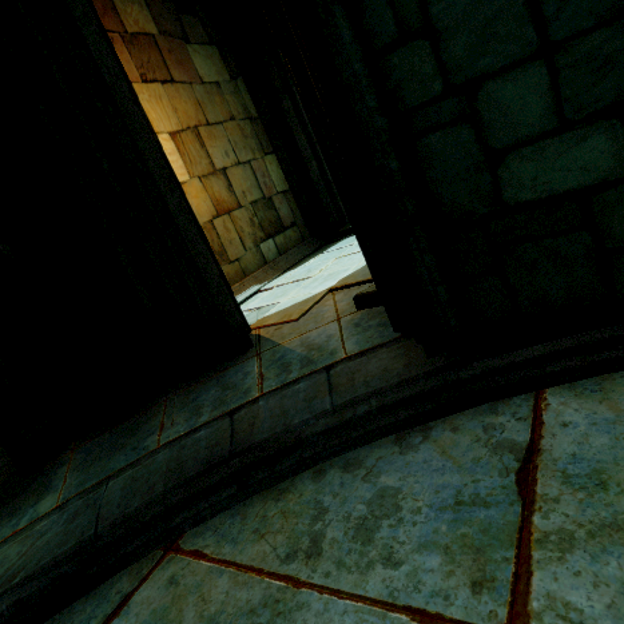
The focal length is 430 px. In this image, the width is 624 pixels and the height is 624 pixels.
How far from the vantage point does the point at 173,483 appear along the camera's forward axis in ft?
8.78

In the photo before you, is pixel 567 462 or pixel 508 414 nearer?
pixel 567 462

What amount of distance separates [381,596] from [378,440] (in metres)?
0.83

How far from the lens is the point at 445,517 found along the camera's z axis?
1.70m

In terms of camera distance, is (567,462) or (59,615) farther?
(59,615)

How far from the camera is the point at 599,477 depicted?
1555mm

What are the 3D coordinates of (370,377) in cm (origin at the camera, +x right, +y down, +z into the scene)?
(39, 41, 281)

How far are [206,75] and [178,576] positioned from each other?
7.54 metres

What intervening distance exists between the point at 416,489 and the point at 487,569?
46 cm

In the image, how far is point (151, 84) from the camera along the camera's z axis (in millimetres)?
6327

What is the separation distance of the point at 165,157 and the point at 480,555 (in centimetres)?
434

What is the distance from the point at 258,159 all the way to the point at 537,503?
298 inches

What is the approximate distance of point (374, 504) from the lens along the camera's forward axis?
1916 mm

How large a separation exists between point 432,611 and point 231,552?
38.4 inches

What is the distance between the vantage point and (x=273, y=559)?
190 centimetres

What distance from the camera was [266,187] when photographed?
8.03 metres

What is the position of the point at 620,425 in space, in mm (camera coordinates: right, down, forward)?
(1244, 448, 1710)

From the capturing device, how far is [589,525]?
1.42 meters

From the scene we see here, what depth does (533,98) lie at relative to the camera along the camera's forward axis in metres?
1.79

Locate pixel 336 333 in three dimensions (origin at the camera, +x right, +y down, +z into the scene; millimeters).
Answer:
(223, 171, 3818)

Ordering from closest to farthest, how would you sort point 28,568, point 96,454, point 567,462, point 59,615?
1. point 567,462
2. point 59,615
3. point 28,568
4. point 96,454

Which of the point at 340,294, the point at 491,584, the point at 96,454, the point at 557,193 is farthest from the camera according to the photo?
the point at 340,294

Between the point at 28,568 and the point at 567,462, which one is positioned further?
the point at 28,568
